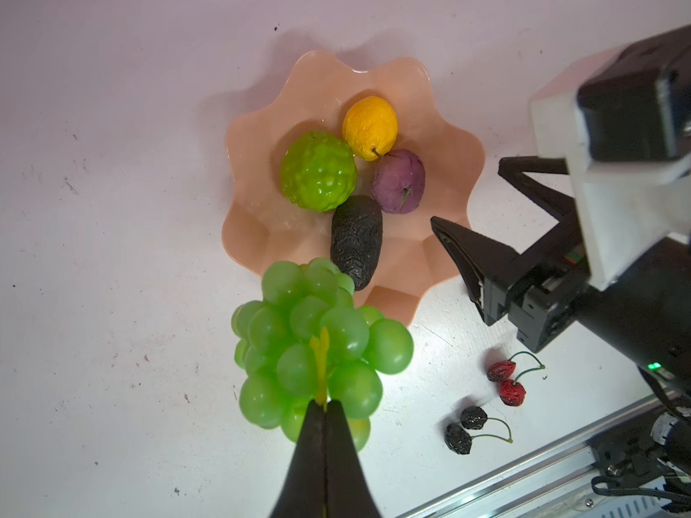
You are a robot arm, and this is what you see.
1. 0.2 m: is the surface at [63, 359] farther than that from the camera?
yep
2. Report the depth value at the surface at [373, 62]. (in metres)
About 0.330 m.
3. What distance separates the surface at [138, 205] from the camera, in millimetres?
The surface at [138, 205] sits about 307 mm away.
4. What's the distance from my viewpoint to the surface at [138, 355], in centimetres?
31.7 cm or so.
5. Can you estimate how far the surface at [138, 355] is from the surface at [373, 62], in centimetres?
41.3 cm
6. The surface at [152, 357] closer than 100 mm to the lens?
nope
